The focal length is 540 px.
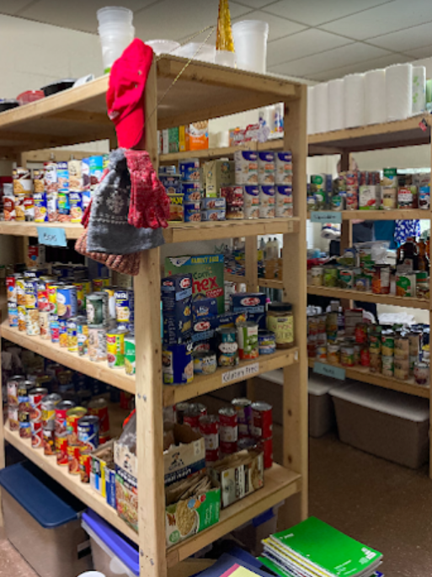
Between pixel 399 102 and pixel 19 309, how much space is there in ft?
7.41

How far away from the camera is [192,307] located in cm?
177

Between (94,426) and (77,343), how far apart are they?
34 cm

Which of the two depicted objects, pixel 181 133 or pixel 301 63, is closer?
pixel 181 133

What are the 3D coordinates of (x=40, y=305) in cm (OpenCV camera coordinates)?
(-71, 7, 218)

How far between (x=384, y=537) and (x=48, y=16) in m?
3.91

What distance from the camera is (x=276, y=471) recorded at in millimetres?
2059

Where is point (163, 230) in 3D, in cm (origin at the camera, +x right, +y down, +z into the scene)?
(-14, -16, 149)

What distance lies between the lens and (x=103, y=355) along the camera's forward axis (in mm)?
1796

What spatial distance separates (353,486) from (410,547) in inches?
21.3

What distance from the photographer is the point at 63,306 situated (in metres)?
2.05

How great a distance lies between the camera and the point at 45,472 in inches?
93.7

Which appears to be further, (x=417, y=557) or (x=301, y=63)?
(x=301, y=63)

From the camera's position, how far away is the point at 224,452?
2008 millimetres

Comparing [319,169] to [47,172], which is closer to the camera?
[47,172]

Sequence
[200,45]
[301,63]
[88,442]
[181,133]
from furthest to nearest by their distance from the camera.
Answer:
1. [301,63]
2. [181,133]
3. [88,442]
4. [200,45]

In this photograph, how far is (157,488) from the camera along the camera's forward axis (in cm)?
152

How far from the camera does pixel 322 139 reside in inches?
132

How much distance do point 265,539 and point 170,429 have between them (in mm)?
487

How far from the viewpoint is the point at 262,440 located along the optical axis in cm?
205

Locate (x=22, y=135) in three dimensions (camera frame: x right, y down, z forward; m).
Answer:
(-0.98, -0.77, 2.71)

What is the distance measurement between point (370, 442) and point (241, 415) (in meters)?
1.43

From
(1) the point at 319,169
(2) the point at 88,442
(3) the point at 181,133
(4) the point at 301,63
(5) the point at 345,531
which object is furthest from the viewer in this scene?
(1) the point at 319,169
